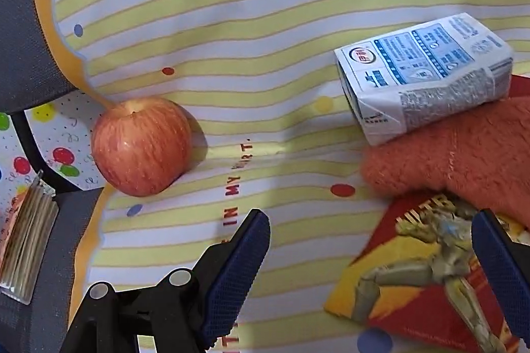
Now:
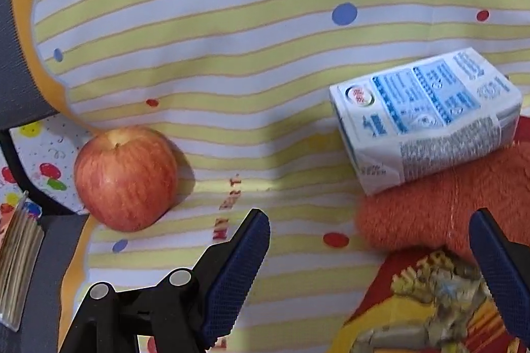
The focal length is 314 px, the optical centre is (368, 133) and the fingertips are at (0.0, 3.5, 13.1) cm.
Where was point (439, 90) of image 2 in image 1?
[436, 49]
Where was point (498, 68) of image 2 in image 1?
[492, 30]
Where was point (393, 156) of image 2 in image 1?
[394, 105]
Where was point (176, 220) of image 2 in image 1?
[190, 182]
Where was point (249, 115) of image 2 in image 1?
[259, 77]
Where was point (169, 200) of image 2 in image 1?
[183, 163]
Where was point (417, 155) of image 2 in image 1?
[416, 103]
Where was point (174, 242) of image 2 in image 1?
[188, 201]
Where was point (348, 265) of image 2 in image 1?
[354, 210]
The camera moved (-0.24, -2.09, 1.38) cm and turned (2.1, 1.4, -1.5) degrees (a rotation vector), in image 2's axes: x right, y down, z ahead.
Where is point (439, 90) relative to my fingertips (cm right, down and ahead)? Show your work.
Match in image 1: (436, 49)
Lens distortion: too large to triangulate
Depth ≈ 18.9 cm
Right of the camera = (x − centre x) × depth ÷ focal length = (439 − 368) × 18.9 ÷ 314 = 4.3 cm
Down from the camera = (y − centre y) × depth ÷ focal length = (90 − 133) × 18.9 ÷ 314 = -2.6 cm
From the fingertips = (right, down, depth) − fingertips = (4.3, -2.6, 18.9) − (0.0, 3.5, 13.1) = (4.3, -6.1, 5.8) cm
Between the fingers? no
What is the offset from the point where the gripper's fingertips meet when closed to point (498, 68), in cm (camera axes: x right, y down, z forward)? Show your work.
Match in image 1: (492, 30)
Lens distortion: too large to triangulate
Depth ≈ 24.3 cm
Right of the camera ≈ 10.9 cm
Down from the camera ≈ -5.4 cm
From the fingertips = (right, down, depth) − fingertips = (10.9, -5.4, 24.3) − (0.0, 3.5, 13.1) = (10.9, -8.9, 11.2) cm
Between the fingers? no
